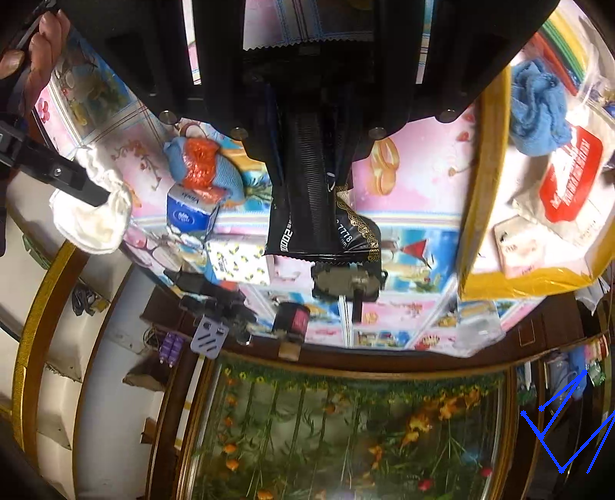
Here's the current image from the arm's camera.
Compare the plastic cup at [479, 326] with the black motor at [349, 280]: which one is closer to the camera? The black motor, it seems.
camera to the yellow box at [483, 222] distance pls I'd estimate 0.137 m.
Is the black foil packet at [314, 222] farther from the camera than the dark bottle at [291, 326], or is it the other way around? I think the dark bottle.
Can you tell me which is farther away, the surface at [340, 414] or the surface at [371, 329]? The surface at [340, 414] is the more distant one.
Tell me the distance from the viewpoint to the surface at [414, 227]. I'd estimate 0.208 m.
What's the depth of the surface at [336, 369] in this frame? Depth: 1.098 m.
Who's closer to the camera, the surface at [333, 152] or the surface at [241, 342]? The surface at [333, 152], by the look of it.
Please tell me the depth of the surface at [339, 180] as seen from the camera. It's about 0.111 m away.
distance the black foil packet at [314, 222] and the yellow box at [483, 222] They're about 0.125 m apart.
